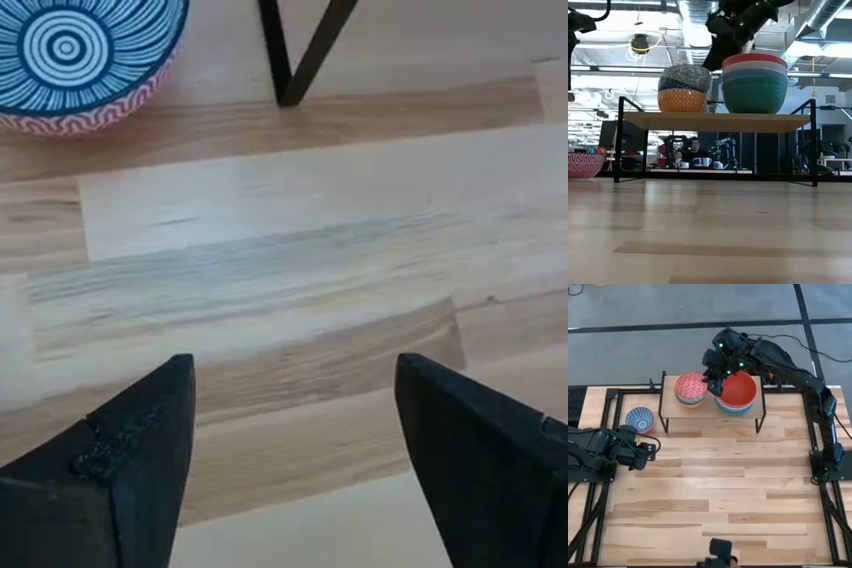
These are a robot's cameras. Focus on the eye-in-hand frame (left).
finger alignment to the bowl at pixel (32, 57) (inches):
4.7 left and 3.0 up
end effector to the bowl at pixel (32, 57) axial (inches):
7.0
